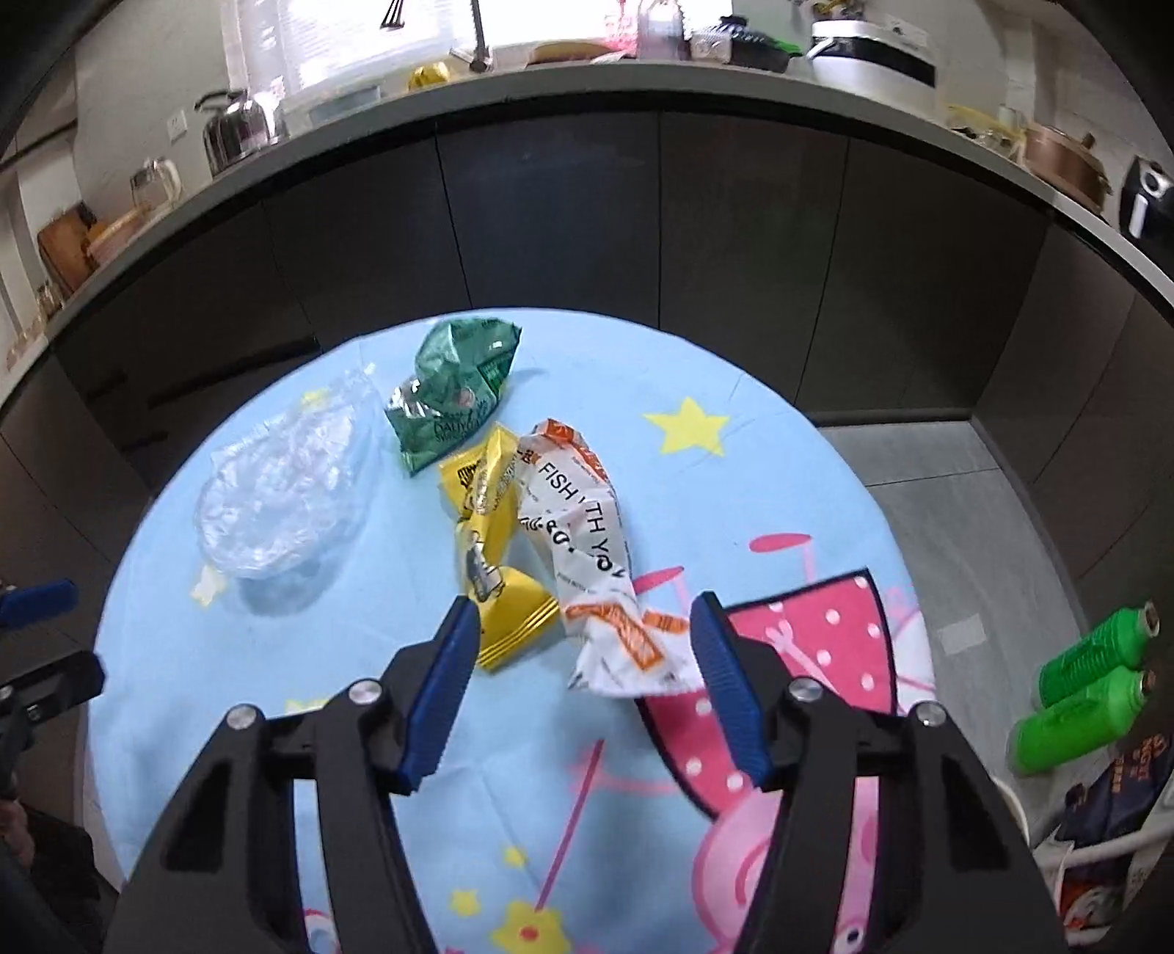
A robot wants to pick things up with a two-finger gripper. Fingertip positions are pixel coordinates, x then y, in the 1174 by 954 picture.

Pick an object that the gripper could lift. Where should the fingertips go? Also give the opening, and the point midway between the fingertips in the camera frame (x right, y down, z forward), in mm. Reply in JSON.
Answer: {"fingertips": [[384, 436], [517, 374]], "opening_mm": 87, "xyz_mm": [-80, -49, 251]}

